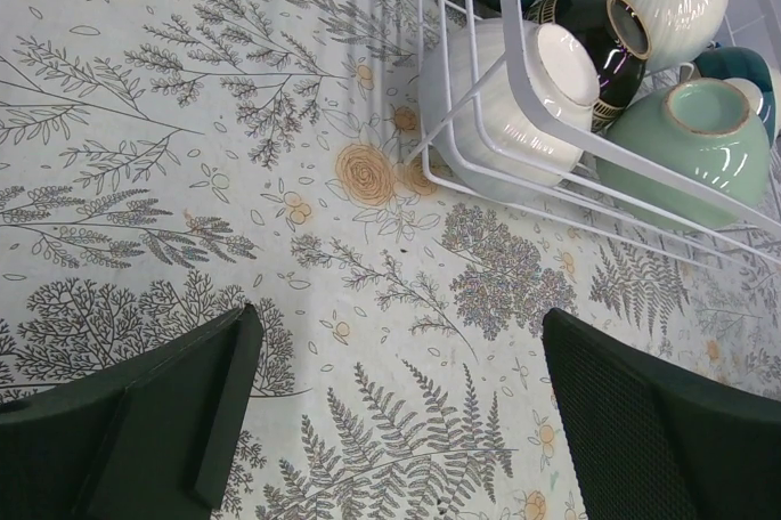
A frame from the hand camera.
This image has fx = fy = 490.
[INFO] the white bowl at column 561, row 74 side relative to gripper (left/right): Right
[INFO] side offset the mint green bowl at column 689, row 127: Right 7 in
